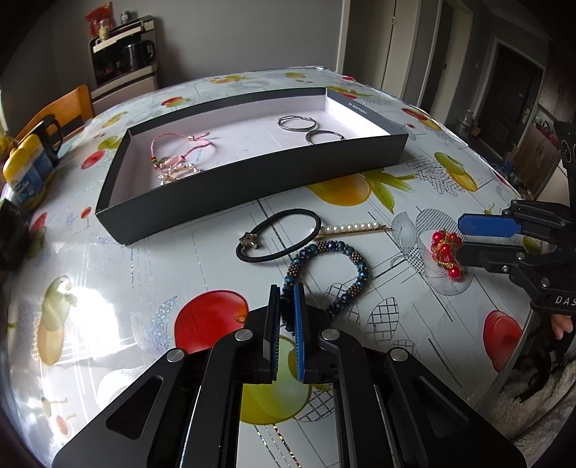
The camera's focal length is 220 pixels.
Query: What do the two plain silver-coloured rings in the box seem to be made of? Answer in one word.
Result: Metal
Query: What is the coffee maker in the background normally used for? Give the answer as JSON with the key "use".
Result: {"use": "brewing coffee"}
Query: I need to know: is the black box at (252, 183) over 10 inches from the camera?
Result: No.
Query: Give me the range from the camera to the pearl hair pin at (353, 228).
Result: Estimated at 6.3 inches.
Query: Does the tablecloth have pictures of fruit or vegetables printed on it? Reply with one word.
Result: Yes
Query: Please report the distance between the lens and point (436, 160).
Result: About 9.6 inches from the camera.
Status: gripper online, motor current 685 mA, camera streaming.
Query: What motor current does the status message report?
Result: The reported motor current is 685 mA.
